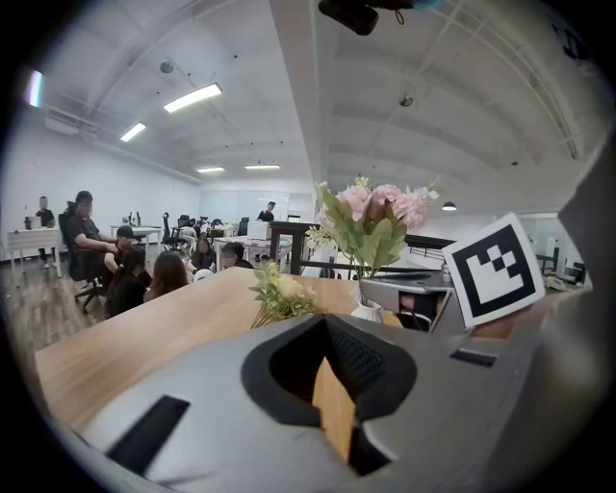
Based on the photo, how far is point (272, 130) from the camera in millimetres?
3362

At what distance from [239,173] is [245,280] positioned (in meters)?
5.956

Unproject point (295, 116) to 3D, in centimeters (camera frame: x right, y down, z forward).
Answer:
(-47.1, -308.4, 282.4)

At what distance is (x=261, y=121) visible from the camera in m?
2.985

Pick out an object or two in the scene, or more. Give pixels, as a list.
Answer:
- ceiling strip lights (192, 97)

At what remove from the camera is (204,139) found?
133.51 inches

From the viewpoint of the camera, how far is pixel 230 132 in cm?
328.7

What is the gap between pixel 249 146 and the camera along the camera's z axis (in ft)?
13.575

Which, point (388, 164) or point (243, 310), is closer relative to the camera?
point (243, 310)

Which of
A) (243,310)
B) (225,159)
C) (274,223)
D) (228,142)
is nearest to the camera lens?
(243,310)

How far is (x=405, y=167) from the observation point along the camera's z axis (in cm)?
410.1

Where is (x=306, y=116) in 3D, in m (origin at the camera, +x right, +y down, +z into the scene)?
(-0.089, -1.428, 1.314)

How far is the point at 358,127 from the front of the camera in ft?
9.548

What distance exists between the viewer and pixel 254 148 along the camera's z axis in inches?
167.65

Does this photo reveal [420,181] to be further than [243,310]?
Yes

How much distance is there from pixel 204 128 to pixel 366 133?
4487mm

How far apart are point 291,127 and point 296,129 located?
0.168 m

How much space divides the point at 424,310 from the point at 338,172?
19.755 ft
